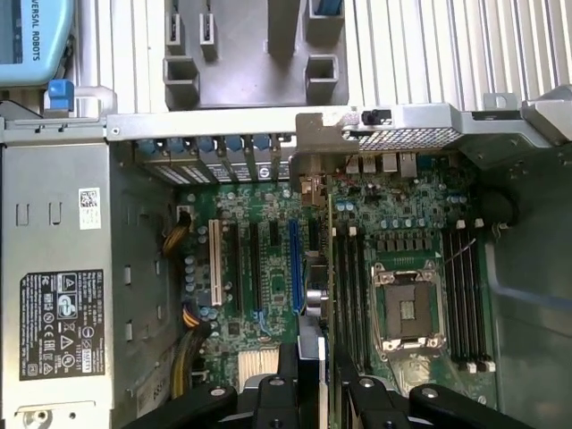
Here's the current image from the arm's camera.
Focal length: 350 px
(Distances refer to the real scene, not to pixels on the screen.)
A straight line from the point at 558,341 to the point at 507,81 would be 0.31m long.
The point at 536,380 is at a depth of 0.31m.
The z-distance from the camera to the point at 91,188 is 0.22m.
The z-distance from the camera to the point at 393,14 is 0.42m.
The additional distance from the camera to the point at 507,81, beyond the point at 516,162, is 0.13m.
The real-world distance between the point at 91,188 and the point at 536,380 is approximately 0.39m.
